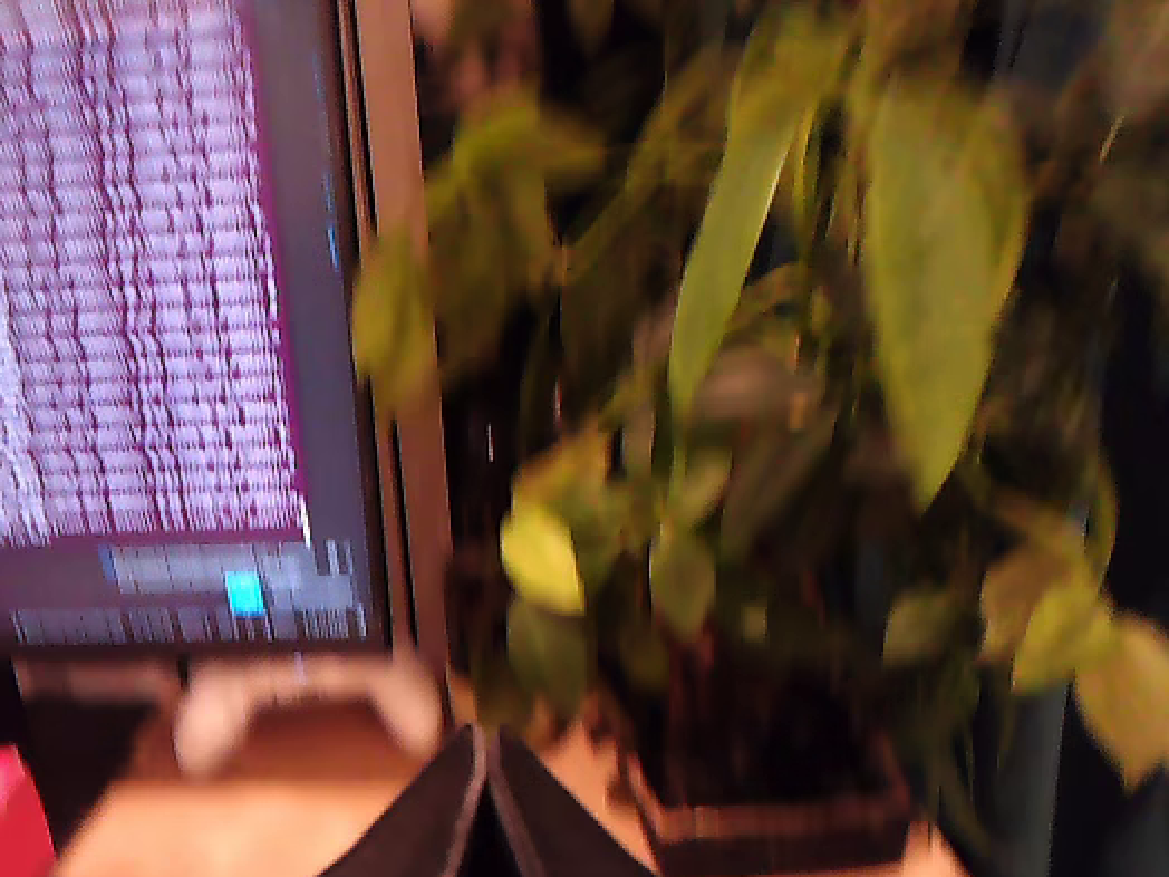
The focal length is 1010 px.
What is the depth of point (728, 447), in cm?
40.0
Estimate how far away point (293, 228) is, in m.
0.42
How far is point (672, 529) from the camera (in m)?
0.41
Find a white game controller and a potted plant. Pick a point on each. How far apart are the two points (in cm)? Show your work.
White game controller: at (224, 697), depth ≈ 60.2 cm
Potted plant: at (808, 480), depth ≈ 40.0 cm
Gap in the image plane ≈ 30.2 cm
Depth gap = 60.2 − 40.0 = 20.2 cm
Straight-line distance = √(gap in the image plane² + depth gap²) = √(30.2² + 20.2²) = 36.3 cm
